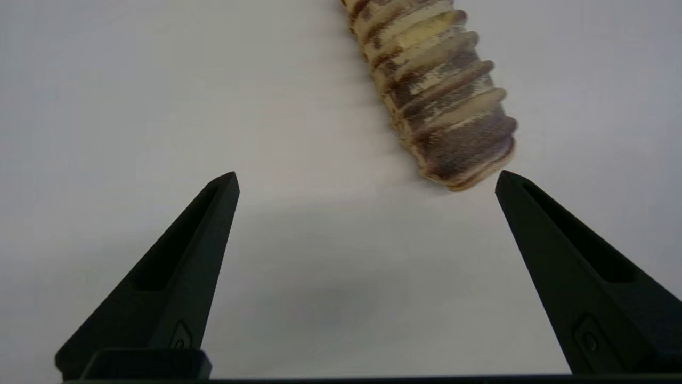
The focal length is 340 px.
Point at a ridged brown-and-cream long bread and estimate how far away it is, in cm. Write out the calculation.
Position in the image: (441, 96)
Edges: (384, 103), (480, 59)
Size in pixels = √((480 - 384)² + (103 - 59)²) = 106 px
Physical size ≈ 6.1 cm
Depth = focal length × physical size / size in pixels = 340 × 6.1 / 106 = 19.6 cm
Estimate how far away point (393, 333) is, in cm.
22.9
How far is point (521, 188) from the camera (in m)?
0.110
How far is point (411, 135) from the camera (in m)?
0.210
